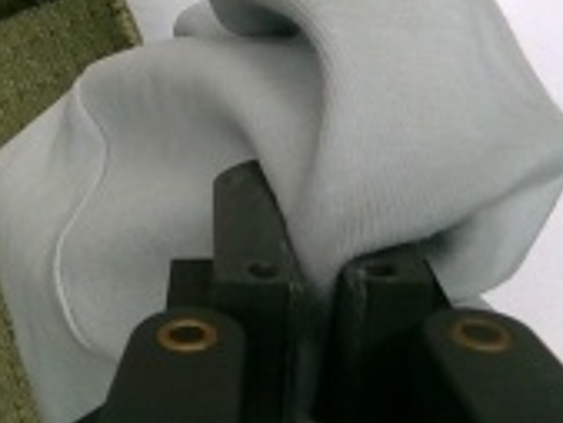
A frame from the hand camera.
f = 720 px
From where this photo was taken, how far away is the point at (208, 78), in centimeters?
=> roughly 12.2 cm
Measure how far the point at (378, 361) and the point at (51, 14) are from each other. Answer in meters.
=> roughly 0.389 m
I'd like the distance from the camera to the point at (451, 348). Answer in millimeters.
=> roughly 73 mm
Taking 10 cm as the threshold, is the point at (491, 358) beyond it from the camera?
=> no
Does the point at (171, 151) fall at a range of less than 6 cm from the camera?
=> no
